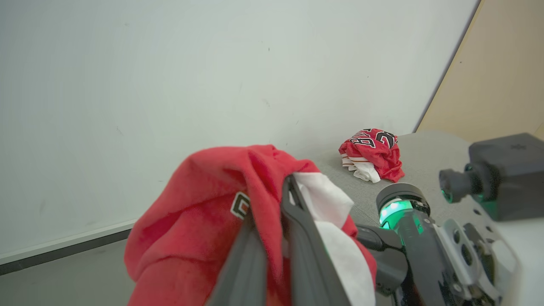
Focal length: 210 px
How wide does the red jersey measure? Answer in cm. Just the number. Answer: 15.1
